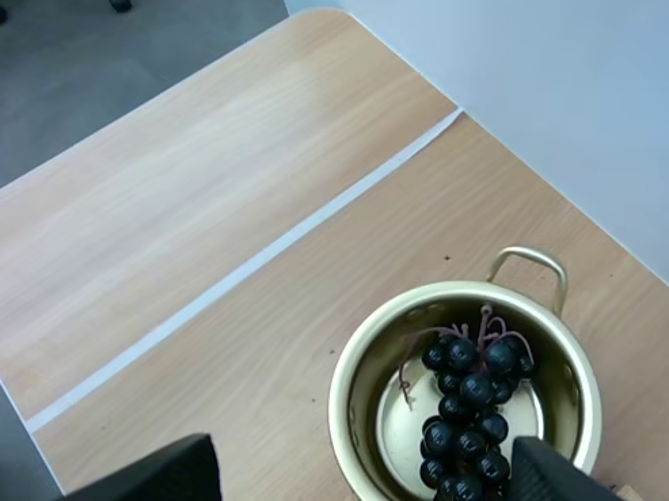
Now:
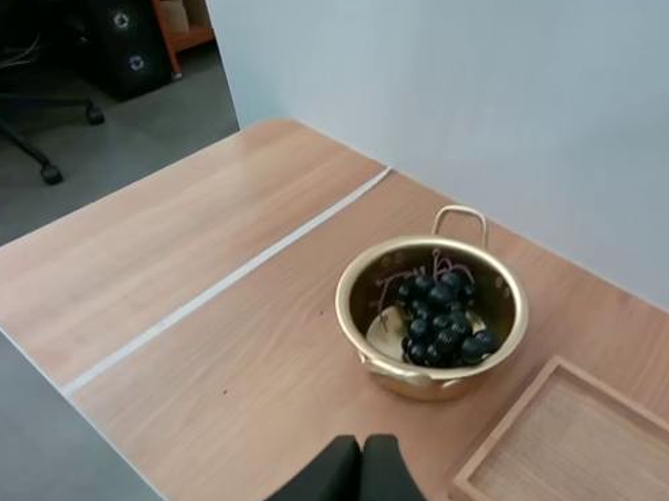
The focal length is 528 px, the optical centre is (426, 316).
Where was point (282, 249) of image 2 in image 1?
[299, 239]
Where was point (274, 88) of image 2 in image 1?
out of view
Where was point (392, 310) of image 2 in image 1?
[421, 369]
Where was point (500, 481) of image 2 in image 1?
out of view
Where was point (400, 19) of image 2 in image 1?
out of view
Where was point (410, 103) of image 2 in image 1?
[492, 33]
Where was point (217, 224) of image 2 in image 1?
[224, 190]
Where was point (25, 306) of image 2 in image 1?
out of view
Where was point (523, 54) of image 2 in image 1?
out of view
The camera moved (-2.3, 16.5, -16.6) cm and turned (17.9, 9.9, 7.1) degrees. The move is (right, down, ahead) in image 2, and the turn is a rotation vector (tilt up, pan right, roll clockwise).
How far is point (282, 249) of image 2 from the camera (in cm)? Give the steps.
Match in image 1: (299, 239)
Lens distortion: small
Without the rotation = (299, 239) rotated by (-17.9, -9.9, -7.1) degrees = (197, 429)
Disparity in y = 429 - 249 = 180 px
Pixels from centre = 429 - 316 = 113 px
Depth = (focal length * move down - pixels from centre * move ahead) / disparity = (528 * 16.5 - 113 * (-16.6)) / 180 = (8712 - (-1875.8)) / 180 = 10587.8 / 180 = 58.8 cm
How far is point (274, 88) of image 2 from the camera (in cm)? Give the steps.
Match in image 1: out of view, so can't triangulate
Depth ~ 75.8 cm
